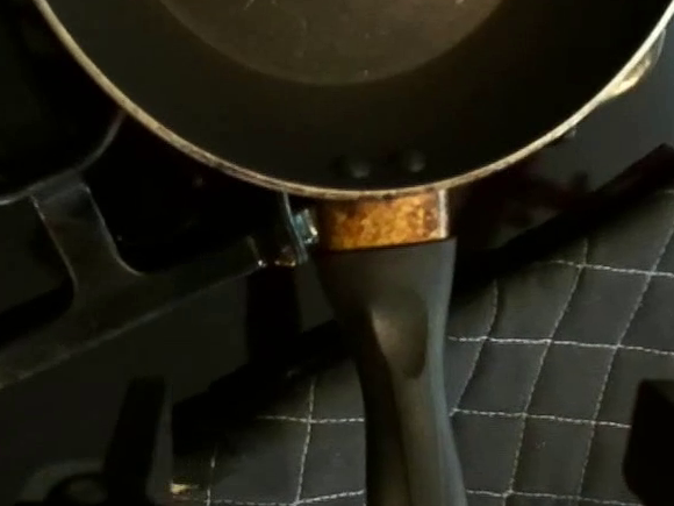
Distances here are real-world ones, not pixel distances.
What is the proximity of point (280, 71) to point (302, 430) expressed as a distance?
0.440ft

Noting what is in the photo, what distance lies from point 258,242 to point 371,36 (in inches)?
3.15

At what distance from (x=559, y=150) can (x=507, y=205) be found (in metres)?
0.030

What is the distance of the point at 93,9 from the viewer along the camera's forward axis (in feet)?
0.755

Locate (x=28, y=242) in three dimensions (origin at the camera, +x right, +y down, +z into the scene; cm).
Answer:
(-11.4, -0.4, 30.7)

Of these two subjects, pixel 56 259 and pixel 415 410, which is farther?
pixel 56 259

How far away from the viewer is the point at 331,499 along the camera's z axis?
0.334 meters

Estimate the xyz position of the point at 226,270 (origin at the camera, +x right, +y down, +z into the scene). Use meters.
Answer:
(-0.040, 0.006, 0.305)

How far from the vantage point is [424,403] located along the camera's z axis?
25.2 centimetres

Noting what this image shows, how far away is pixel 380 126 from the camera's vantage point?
267 millimetres

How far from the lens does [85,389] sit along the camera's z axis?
0.326 m

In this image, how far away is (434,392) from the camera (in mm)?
254

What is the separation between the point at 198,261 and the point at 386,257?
0.082m

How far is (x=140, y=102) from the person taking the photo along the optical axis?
0.226m

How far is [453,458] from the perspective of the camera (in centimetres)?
25.6

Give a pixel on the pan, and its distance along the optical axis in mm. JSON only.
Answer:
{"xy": [136, 73], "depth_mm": 234}

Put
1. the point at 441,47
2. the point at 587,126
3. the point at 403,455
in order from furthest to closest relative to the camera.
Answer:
the point at 587,126 > the point at 441,47 > the point at 403,455

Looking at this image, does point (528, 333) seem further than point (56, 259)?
Yes
